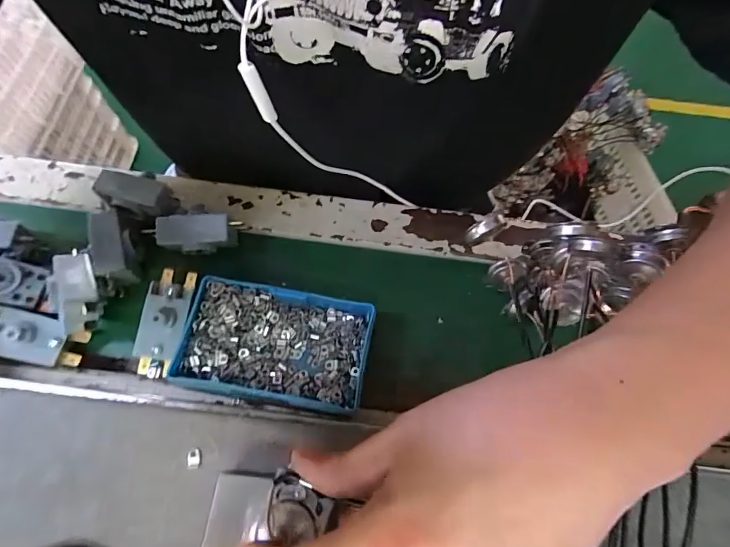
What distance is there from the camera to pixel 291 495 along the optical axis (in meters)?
0.18

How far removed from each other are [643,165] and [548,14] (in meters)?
0.72

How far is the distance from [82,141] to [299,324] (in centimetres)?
94.3

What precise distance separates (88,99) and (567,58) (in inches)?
41.35

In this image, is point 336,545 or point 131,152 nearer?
point 336,545

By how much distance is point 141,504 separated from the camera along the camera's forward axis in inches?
8.93

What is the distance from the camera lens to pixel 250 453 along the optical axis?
238mm

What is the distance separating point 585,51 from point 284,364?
0.835 ft

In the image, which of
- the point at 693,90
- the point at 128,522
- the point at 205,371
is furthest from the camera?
the point at 693,90

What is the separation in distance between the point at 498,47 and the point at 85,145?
1032mm

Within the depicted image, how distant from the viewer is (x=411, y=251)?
318mm

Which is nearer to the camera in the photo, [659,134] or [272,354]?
[272,354]

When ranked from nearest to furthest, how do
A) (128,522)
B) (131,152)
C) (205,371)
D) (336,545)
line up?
(336,545), (128,522), (205,371), (131,152)

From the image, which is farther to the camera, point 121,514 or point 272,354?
point 272,354

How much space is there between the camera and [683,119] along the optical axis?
1037mm

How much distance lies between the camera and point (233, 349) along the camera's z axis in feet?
0.91

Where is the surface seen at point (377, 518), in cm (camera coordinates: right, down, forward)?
(0.4, 7.5, 13.1)

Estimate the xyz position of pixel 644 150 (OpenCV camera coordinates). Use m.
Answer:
(0.540, -0.238, 0.805)

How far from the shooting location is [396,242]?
31.7cm

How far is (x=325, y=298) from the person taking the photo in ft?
0.95

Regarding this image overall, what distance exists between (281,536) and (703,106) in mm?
970

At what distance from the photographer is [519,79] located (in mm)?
270

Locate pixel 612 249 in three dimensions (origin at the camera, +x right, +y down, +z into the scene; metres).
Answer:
(0.128, -0.012, 0.216)
